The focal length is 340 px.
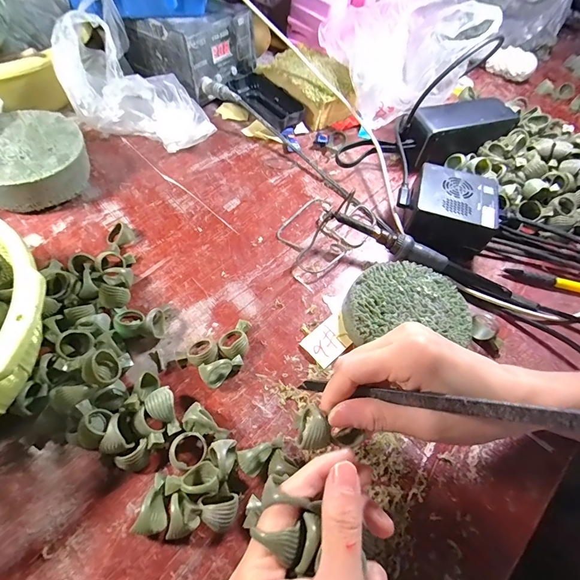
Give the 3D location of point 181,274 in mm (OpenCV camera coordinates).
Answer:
(-101, -15, 317)

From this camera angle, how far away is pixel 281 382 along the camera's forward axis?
0.879 ft

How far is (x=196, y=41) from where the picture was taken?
0.391 m

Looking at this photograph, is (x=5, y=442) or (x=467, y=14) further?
(x=467, y=14)

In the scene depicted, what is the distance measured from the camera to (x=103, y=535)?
0.209 m

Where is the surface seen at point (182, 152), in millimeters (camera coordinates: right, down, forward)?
(-130, -166, 411)

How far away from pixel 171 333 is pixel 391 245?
214 mm

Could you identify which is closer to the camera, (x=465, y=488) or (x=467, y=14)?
(x=465, y=488)

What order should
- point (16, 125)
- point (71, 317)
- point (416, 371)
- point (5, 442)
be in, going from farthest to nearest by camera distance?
1. point (16, 125)
2. point (71, 317)
3. point (5, 442)
4. point (416, 371)

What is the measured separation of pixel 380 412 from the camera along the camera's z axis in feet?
0.612

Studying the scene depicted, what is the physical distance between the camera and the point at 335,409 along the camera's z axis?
192mm

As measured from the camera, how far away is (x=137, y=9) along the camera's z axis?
0.390 meters

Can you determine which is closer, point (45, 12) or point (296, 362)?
point (296, 362)

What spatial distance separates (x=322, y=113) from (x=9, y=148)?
0.339 meters

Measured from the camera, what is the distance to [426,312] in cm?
28.5

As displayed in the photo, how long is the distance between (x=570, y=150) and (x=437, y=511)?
0.398 metres

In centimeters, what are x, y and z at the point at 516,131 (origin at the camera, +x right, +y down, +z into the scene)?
(27.6, -19.3, 41.4)

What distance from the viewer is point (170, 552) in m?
0.207

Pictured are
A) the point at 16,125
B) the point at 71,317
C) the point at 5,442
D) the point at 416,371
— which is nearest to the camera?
the point at 416,371

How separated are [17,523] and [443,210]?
0.396 metres

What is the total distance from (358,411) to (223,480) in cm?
10.1

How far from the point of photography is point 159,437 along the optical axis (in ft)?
0.745

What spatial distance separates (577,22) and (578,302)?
0.654 m
